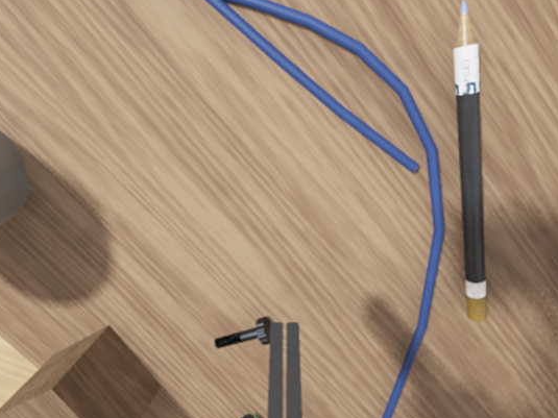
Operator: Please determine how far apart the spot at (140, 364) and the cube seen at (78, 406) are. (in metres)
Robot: 0.047
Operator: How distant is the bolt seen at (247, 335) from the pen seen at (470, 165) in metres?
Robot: 0.137
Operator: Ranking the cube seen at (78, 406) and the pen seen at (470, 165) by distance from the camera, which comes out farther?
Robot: cube
